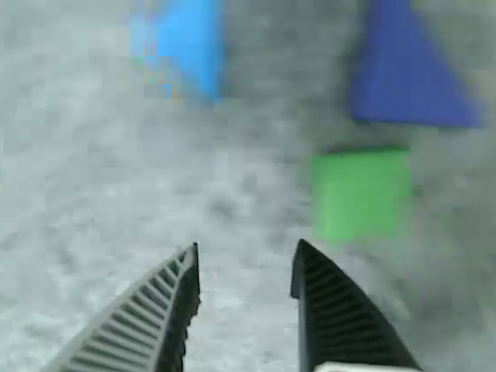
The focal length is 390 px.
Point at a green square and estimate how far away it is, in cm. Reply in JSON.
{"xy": [361, 192], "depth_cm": 15.3}
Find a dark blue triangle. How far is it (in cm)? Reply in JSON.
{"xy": [406, 74], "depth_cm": 13.7}
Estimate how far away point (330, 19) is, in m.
0.138
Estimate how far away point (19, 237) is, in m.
0.175
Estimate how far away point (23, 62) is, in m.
0.147
